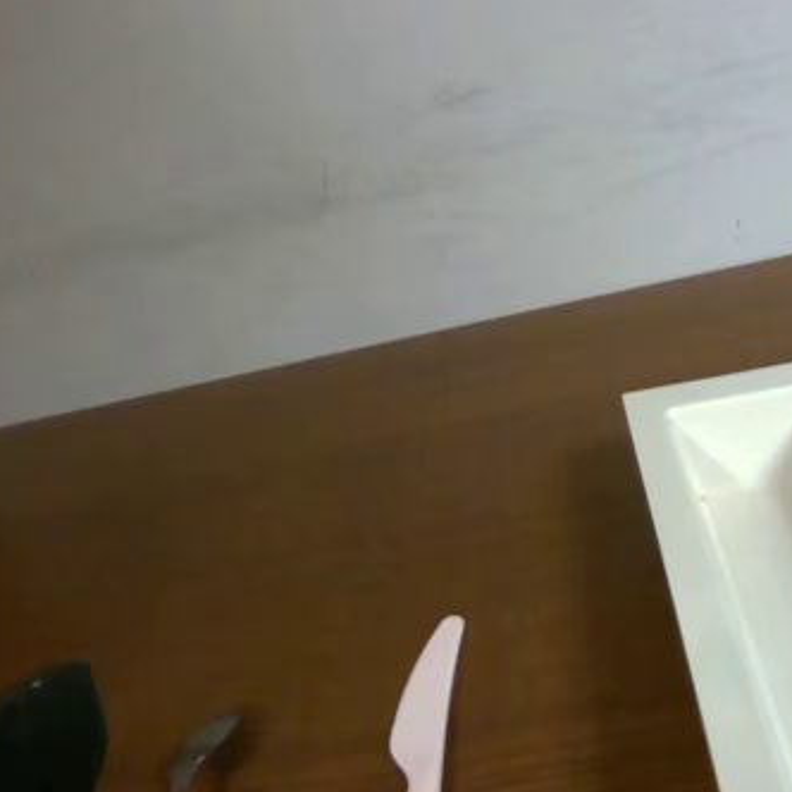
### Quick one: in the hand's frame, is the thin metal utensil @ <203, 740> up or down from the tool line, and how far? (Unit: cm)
You'd move 17.9 cm down.

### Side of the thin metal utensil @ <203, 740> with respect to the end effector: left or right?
Left, as far as I can tell.

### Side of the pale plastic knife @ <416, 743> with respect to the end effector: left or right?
Left, as far as I can tell.

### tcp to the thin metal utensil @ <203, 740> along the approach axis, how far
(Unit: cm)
About 15.0 cm.

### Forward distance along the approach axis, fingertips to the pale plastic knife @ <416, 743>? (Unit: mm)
137 mm along the approach axis.

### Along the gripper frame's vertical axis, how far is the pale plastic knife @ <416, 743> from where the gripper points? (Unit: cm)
You'd move 16.4 cm down.

